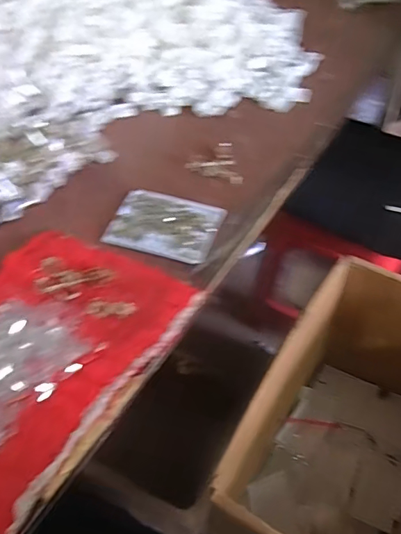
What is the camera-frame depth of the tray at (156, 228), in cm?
59.7
